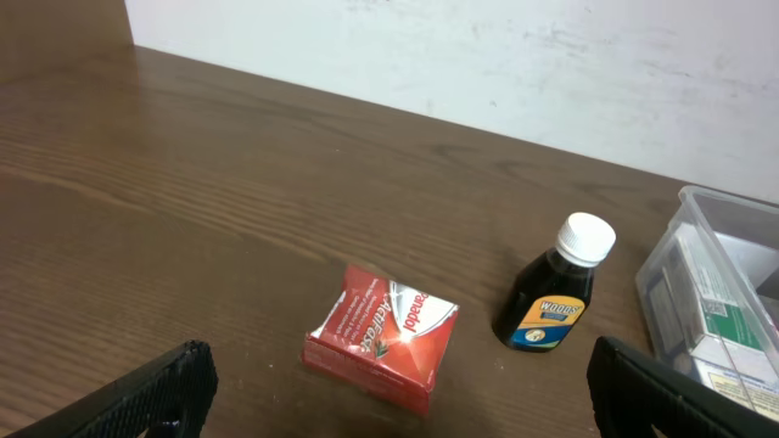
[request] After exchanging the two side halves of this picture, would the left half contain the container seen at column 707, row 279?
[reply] Yes
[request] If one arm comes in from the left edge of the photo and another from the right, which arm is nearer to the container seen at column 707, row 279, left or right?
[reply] Right
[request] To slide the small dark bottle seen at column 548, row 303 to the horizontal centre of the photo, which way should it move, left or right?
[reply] Left
